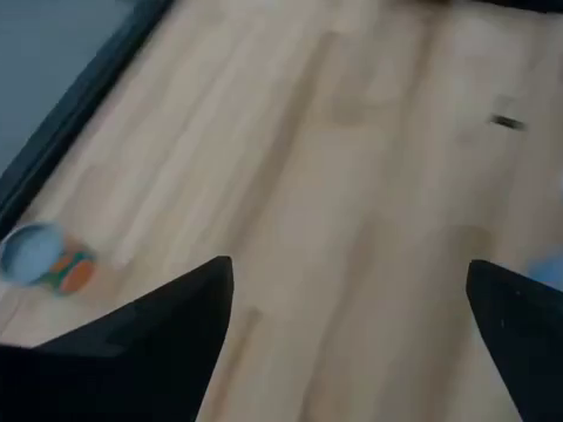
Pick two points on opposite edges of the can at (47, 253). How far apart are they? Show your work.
Actual size ≈ 5.9 cm
Edge pixels: (40, 284), (54, 225)
Size in the image = sqrt((54 - 40)^2 + (284 - 225)^2) = 61 px
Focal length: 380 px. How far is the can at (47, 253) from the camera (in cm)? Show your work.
Distance = focal length * actual size / size in the image = 380 * 5.9 / 61 = 36.8 cm
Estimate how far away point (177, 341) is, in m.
0.07
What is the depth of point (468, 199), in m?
0.43
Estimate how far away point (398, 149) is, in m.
0.46
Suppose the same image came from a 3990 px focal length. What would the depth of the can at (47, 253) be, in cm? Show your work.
Distance = focal length * actual size / size in the image = 3990 * 5.9 / 61 = 385.9 cm
